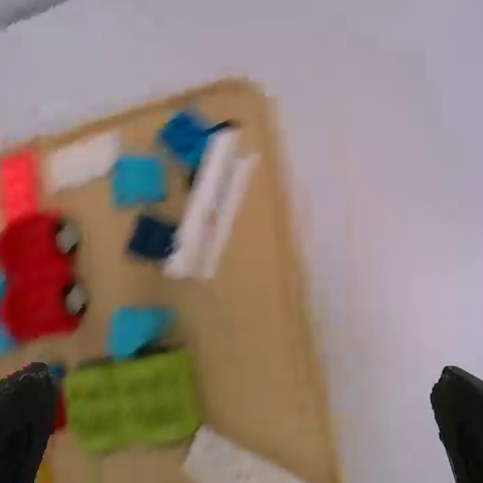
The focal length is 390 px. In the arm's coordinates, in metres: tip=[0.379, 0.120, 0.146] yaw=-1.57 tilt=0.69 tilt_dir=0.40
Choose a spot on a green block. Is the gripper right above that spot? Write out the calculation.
Green block: pixel (138, 398)
Where the gripper would land: (322, 341)
Gap right in the image: about -0.120 m
Gap up in the image: about -0.038 m
Image right, in the arm's axes = (cos(yaw), sin(yaw)) = (cos(-1.57), sin(-1.57)) = (0.001, -1.000)
Image up, in the arm's axes = (-sin(yaw), cos(yaw)) = (1.000, 0.001)
Move = gap right * image right + gap up * image up = -0.120 * (0.001, -1.000) + (-0.038) * (1.000, 0.001) = (-0.038, 0.120) m
New position = tip + move = (0.379, 0.120) + (-0.038, 0.120) = (0.341, 0.240) m
Distance to move = sqrt((-0.038)^2 + 0.120^2) = 0.126 m
Lined up (within 0.02 m)? 0.126 >= 0.02, so no
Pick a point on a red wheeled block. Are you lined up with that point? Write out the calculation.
Red wheeled block: pixel (37, 283)
Where the gripper would land: (322, 341)
Gap right in the image: about -0.206 m
Gap up in the image: about 0.040 m
Image right, in the arm's axes = (cos(yaw), sin(yaw)) = (cos(-1.57), sin(-1.57)) = (0.001, -1.000)
Image up, in the arm's axes = (-sin(yaw), cos(yaw)) = (1.000, 0.001)
Move = gap right * image right + gap up * image up = -0.206 * (0.001, -1.000) + 0.040 * (1.000, 0.001) = (0.040, 0.206) m
New position = tip + move = (0.379, 0.120) + (0.040, 0.206) = (0.419, 0.326) m
Distance to move = sqrt(0.040^2 + 0.206^2) = 0.210 m
Lined up (within 0.02 m)? 0.210 >= 0.02, so no
